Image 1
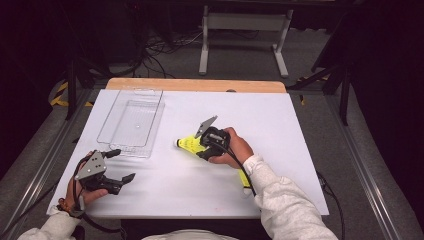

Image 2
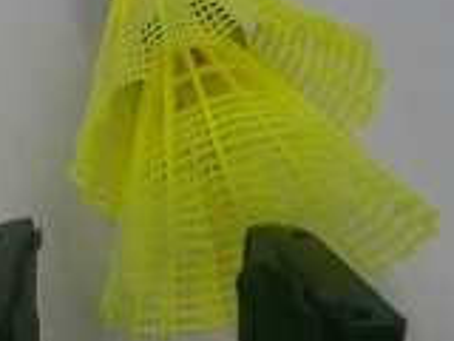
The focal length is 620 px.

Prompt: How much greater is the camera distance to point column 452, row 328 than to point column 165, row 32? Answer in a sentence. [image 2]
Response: The gap is 50 mm.

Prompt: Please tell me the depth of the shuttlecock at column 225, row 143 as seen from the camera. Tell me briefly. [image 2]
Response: About 119 mm.

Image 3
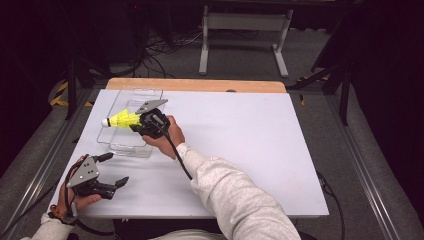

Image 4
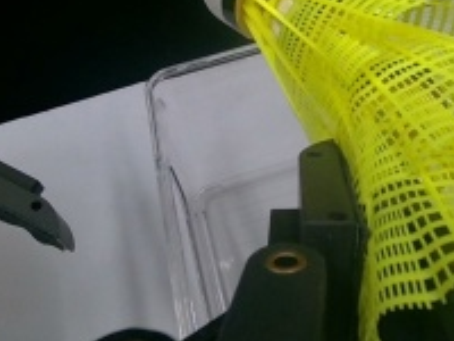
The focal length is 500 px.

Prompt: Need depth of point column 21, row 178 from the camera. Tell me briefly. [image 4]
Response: 167 mm, roughly.

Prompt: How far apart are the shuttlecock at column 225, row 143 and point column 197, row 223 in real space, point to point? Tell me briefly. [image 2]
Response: About 17 mm apart.

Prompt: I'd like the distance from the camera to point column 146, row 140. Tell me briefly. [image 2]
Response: Somewhere near 120 mm.

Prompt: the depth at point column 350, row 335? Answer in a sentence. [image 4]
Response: Its depth is about 80 mm.

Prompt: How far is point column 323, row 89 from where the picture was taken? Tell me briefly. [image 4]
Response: Approximately 109 mm.

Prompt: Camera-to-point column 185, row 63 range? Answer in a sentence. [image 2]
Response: Its depth is about 122 mm.

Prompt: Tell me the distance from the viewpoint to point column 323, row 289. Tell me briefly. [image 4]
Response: Roughly 65 mm from the viewpoint.

